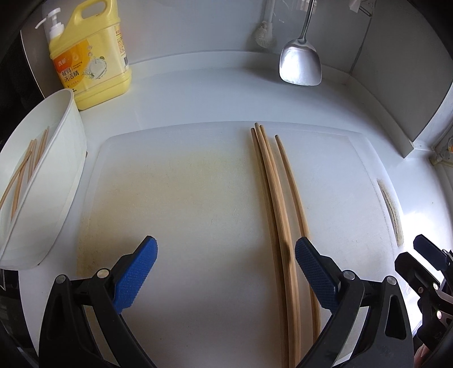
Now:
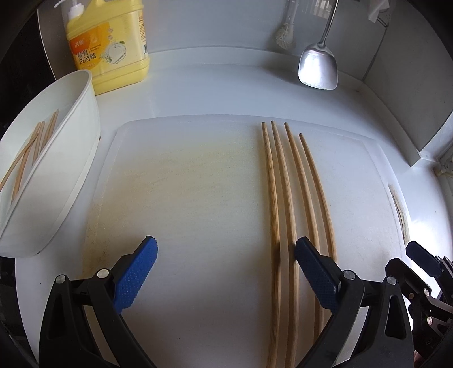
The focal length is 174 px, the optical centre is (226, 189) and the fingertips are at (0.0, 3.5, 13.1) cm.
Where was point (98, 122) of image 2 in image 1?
[84, 138]
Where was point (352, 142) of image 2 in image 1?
[336, 139]
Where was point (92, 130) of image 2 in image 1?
[78, 146]
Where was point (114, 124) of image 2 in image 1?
[100, 139]
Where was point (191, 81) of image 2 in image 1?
[171, 89]
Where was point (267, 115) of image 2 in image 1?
[252, 119]
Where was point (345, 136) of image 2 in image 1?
[328, 132]
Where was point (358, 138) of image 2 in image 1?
[343, 134]
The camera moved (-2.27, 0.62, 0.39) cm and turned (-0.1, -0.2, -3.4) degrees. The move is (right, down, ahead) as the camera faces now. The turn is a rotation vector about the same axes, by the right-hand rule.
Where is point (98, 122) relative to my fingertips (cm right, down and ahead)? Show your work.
In image 1: (84, 138)
Lens distortion: too large to triangulate
Depth by eye ≈ 15.8 cm
Right of the camera ≈ -15.7 cm
Down from the camera ≈ -8.3 cm
From the fingertips = (right, down, depth) − fingertips = (-15.7, -8.3, 15.8) − (0.0, 3.5, 13.1) = (-15.7, -11.8, 2.7) cm
Between the fingers? no
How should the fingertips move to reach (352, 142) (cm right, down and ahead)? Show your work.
In image 1: (336, 139)
Lens distortion: too large to triangulate
Depth by eye ≈ 19.0 cm
Right of the camera ≈ 17.6 cm
Down from the camera ≈ -6.6 cm
From the fingertips = (right, down, depth) − fingertips = (17.6, -6.6, 19.0) − (0.0, 3.5, 13.1) = (17.6, -10.1, 5.9) cm
Between the fingers? no
